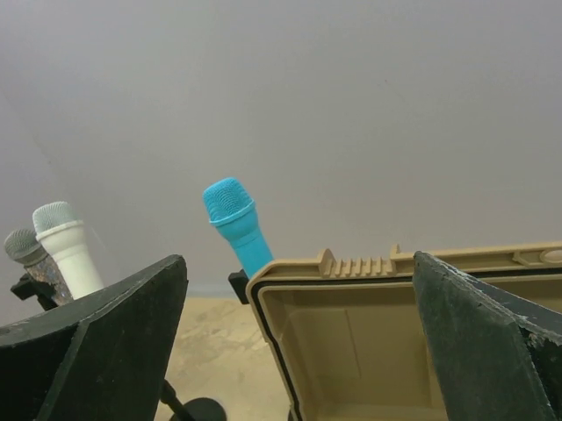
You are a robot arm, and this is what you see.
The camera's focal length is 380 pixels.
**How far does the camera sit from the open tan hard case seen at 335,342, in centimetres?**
Approximately 35 centimetres

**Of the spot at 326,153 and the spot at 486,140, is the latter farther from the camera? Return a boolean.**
False

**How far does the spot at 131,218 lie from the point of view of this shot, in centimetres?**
Approximately 91 centimetres

